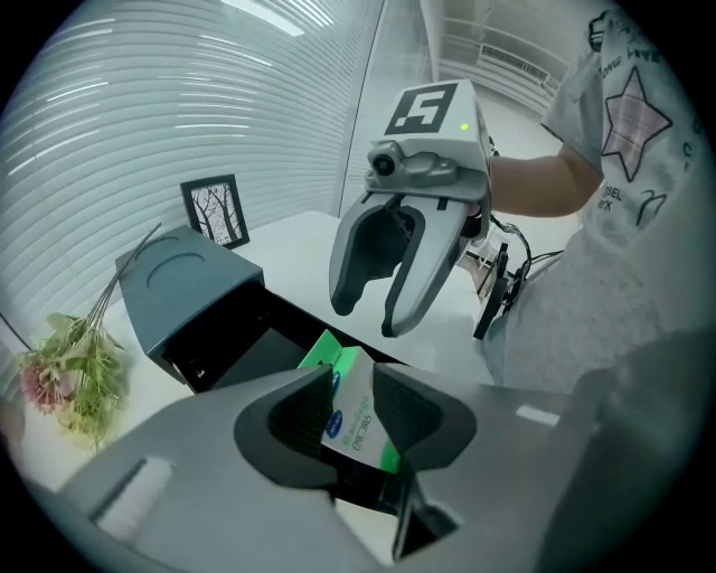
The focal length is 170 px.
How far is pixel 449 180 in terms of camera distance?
9.6 cm

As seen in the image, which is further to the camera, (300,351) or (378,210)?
(300,351)

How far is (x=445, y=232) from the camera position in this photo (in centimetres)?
9.5

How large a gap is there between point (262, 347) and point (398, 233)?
218mm

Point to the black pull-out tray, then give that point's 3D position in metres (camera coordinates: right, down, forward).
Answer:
(242, 349), at (-0.149, 0.087, 0.188)

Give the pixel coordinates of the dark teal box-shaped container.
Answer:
(184, 275)

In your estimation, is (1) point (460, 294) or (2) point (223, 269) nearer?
(2) point (223, 269)

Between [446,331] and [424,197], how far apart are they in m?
0.249

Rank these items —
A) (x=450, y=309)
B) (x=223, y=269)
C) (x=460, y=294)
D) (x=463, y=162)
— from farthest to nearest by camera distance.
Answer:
1. (x=460, y=294)
2. (x=450, y=309)
3. (x=223, y=269)
4. (x=463, y=162)

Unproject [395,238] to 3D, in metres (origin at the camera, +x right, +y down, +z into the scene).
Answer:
(0.040, -0.046, 0.165)

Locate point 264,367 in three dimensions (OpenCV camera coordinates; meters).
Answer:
(-0.114, 0.105, 0.183)

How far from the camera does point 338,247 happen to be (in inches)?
5.68

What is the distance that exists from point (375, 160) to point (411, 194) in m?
0.039

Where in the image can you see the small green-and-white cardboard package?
[360, 435]

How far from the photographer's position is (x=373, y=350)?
0.167 metres

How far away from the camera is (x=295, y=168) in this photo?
477mm

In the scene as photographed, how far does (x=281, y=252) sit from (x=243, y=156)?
0.868 feet

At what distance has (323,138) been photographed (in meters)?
0.504

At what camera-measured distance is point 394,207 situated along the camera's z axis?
0.442 ft

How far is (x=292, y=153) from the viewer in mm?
432
